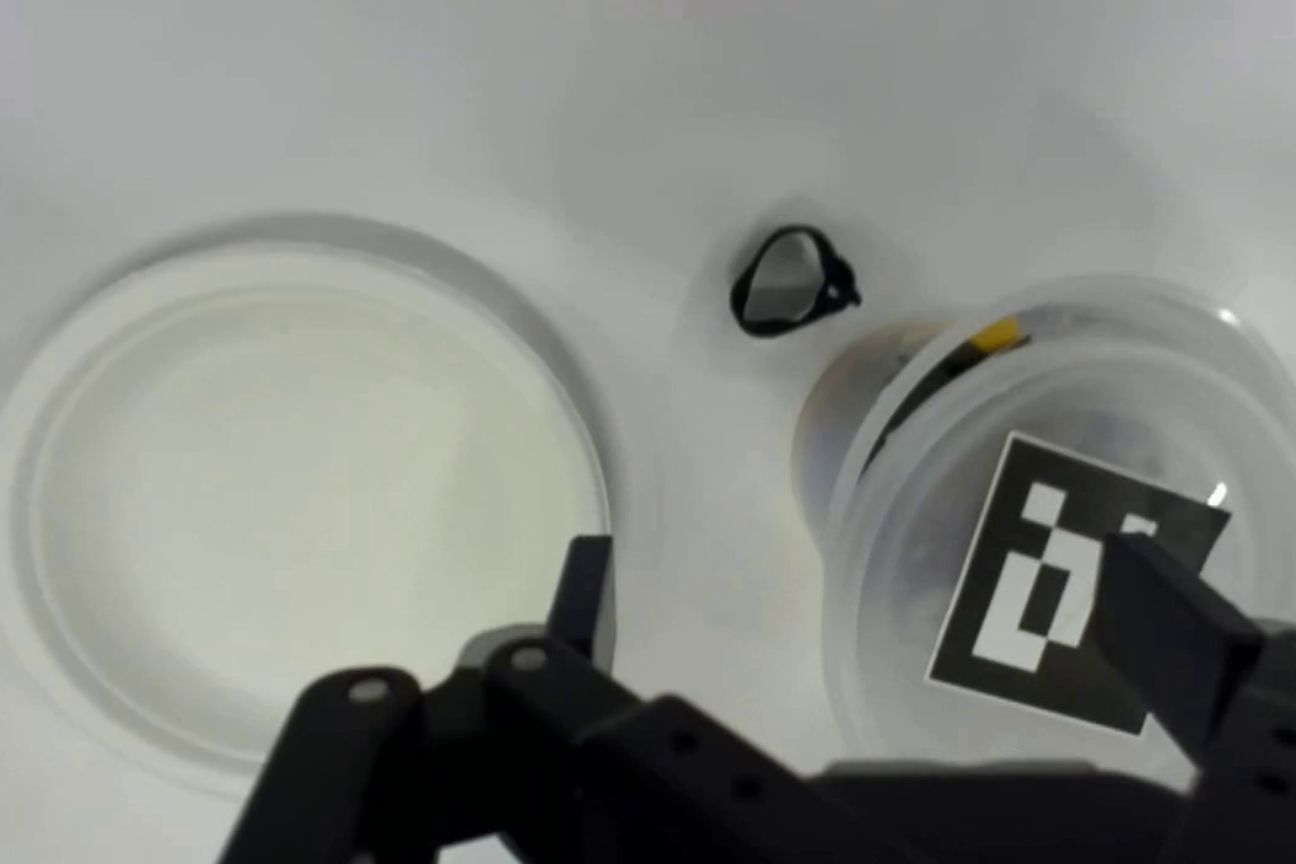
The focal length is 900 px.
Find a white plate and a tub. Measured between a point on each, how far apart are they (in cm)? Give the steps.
White plate: at (290, 490), depth ≈ 23.0 cm
Tub: at (829, 429), depth ≈ 26.0 cm
Difference across the image ≈ 14.3 cm
Depth difference = 26.0 - 23.0 = 3.0 cm
Straight-line distance = √(difference across the image² + depth difference²) = √(14.3² + 3.0²) = 14.6 cm
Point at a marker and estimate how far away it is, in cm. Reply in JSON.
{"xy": [1032, 589], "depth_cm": 19.6}
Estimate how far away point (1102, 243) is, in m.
0.262
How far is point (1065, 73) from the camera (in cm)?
24.7
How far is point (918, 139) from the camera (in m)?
0.243
